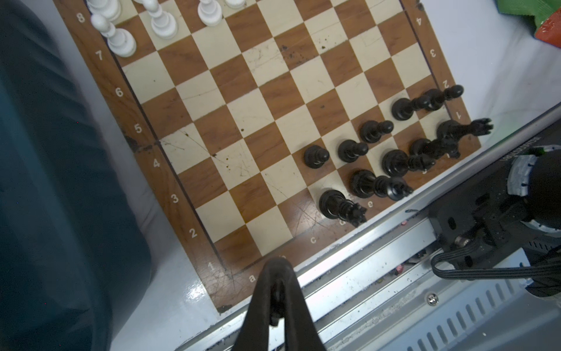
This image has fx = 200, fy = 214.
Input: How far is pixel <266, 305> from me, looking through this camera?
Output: Maybe 0.072 m.
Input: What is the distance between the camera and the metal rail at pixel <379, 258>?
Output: Around 0.171 m.
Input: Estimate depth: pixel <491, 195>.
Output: 0.170 m.
